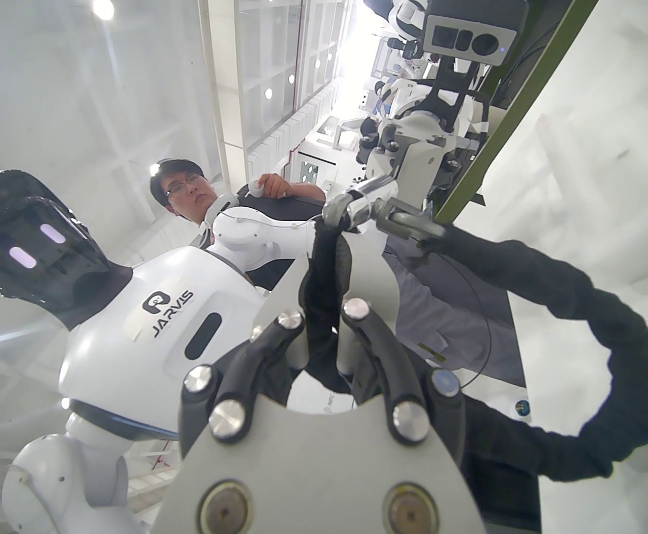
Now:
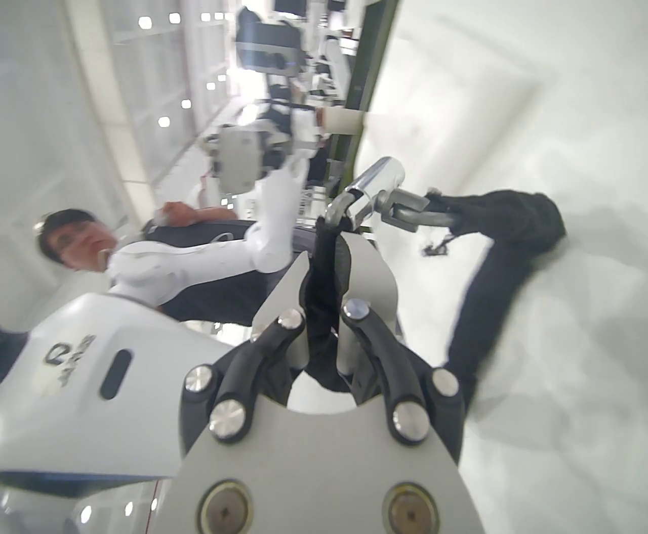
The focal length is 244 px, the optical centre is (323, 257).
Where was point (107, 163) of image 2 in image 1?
[213, 124]
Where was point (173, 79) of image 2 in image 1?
[285, 53]
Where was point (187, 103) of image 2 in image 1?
[292, 78]
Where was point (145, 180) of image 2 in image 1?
[241, 145]
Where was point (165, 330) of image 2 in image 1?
[251, 302]
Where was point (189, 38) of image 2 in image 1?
[307, 14]
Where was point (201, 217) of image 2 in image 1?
[293, 191]
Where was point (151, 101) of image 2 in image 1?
[262, 72]
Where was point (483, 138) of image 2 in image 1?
out of view
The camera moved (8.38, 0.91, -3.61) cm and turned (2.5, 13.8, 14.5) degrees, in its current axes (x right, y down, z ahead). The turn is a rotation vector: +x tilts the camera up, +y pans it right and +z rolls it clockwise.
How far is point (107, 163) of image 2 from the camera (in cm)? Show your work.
In image 1: (213, 124)
Lens distortion: too large to triangulate
Depth by eye ~ 390.3 cm
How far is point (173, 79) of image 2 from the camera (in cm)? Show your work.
In image 1: (285, 53)
Lens distortion: too large to triangulate
Depth by eye ~ 489.4 cm
